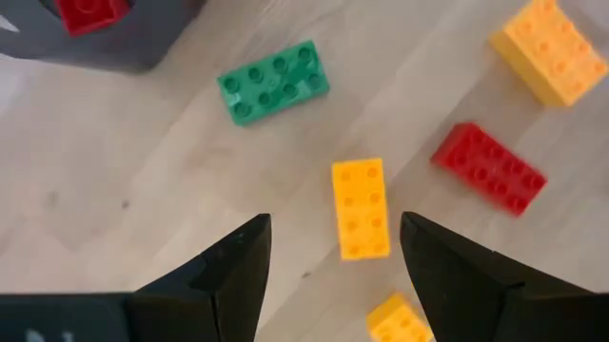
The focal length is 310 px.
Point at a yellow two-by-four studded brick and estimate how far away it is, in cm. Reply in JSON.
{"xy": [361, 208], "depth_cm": 19.3}
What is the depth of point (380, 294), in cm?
22.1
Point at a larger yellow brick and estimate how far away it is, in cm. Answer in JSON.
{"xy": [550, 49], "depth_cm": 18.1}
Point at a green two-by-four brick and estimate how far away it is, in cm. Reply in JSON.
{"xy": [273, 82], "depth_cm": 18.5}
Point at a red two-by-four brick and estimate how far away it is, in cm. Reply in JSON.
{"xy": [488, 166], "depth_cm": 19.1}
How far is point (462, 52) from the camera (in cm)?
20.1
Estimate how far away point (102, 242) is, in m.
0.22
